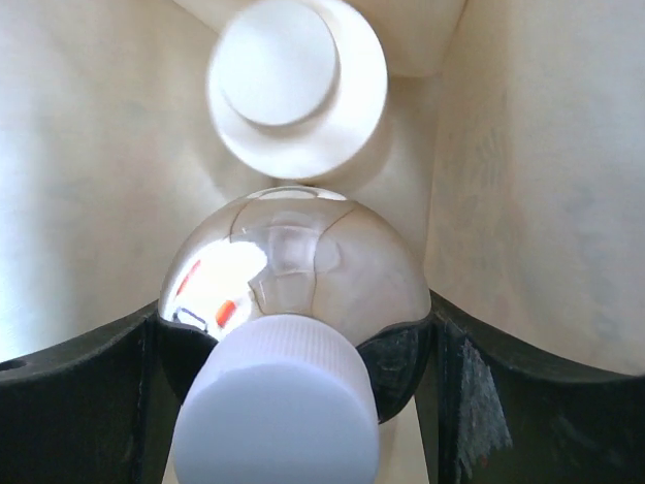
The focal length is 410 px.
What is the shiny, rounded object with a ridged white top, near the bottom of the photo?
A bottle with a cap

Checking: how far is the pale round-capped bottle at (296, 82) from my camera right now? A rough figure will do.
13 cm

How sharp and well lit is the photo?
It is brightly lit but rather soft, with little fine detail.

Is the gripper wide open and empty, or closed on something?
Closed on something

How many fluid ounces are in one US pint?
16 fluid ounces

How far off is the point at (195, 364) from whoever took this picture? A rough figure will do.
10 cm

